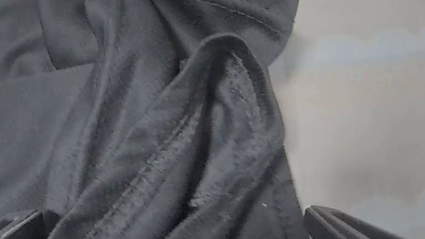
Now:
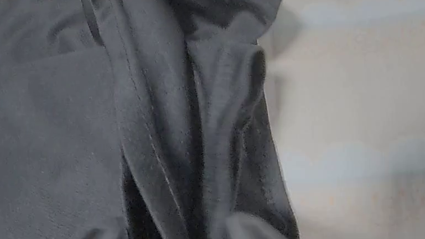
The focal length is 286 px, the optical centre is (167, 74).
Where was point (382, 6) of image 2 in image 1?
[398, 42]
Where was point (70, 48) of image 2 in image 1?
[30, 74]
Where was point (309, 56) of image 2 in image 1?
[329, 98]
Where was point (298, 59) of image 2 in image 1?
[317, 102]
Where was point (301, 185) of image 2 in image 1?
out of view
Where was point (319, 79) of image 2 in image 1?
[342, 125]
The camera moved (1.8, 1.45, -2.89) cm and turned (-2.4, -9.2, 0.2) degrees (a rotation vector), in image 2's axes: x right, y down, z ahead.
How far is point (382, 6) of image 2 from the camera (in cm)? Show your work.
In image 1: (398, 42)
Lens distortion: too large to triangulate
Estimated depth ≈ 12.4 cm
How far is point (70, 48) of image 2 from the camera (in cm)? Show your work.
In image 1: (30, 74)
Lens distortion: too large to triangulate
Estimated depth ≈ 20.4 cm
